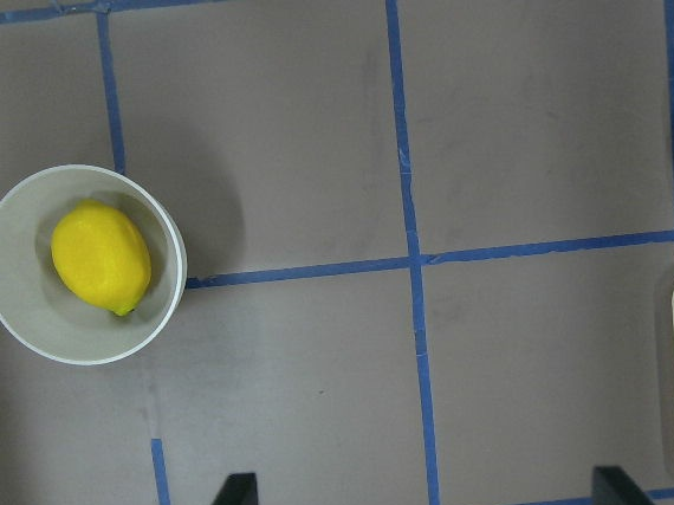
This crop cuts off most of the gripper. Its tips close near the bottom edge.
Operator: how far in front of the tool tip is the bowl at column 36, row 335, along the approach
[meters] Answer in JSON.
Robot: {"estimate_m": 0.268}
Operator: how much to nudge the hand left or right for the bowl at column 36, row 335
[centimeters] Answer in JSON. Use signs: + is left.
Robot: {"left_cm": 28.3}
